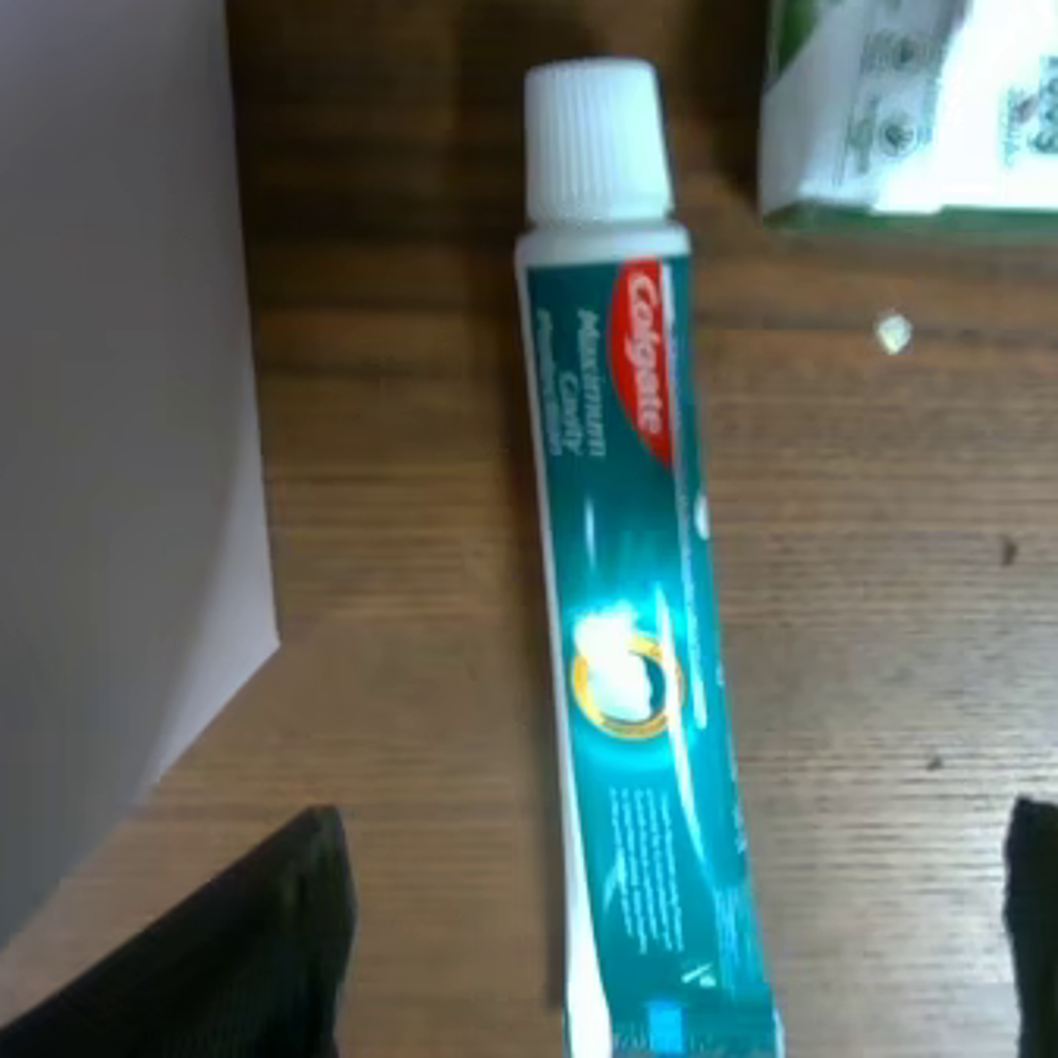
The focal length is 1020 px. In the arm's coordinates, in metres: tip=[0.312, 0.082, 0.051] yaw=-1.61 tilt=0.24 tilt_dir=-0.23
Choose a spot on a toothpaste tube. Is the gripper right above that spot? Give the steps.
Toothpaste tube: at (667, 968)
Going straight down, the gripper lands at: (638, 691)
Offset right in the image: about 0.005 m
Offset up in the image: about -0.043 m
Image right, in the arm's axes = (cos(yaw), sin(yaw)) = (cos(-1.61), sin(-1.61)) = (-0.039, -0.999)
Image up, in the arm's axes = (-sin(yaw), cos(yaw)) = (0.999, -0.039)
Move = offset right * image right + offset up * image up = 0.005 * (-0.039, -0.999) + (-0.043) * (0.999, -0.039) = (-0.043, -0.003) m
Target = tip + move = (0.312, 0.082) + (-0.043, -0.003) = (0.269, 0.079) m
Distance to move = sqrt((-0.043)^2 + (-0.003)^2) = 0.043 m
Lined up (within 0.02 m)? 0.043 >= 0.02, so no
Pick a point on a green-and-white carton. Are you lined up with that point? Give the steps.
Green-and-white carton: at (1021, 67)
Going straight down, the gripper lands at: (638, 691)
Offset right in the image: about 0.041 m
Offset up in the image: about 0.077 m
Image right, in the arm's axes = (cos(yaw), sin(yaw)) = (cos(-1.61), sin(-1.61)) = (-0.039, -0.999)
Image up, in the arm's axes = (-sin(yaw), cos(yaw)) = (0.999, -0.039)
Move = offset right * image right + offset up * image up = 0.041 * (-0.039, -0.999) + 0.077 * (0.999, -0.039) = (0.075, -0.044) m
Target = tip + move = (0.312, 0.082) + (0.075, -0.044) = (0.387, 0.038) m
Distance to move = sqrt(0.075^2 + (-0.044)^2) = 0.087 m
Lined up (within 0.02 m)? 0.087 >= 0.02, so no
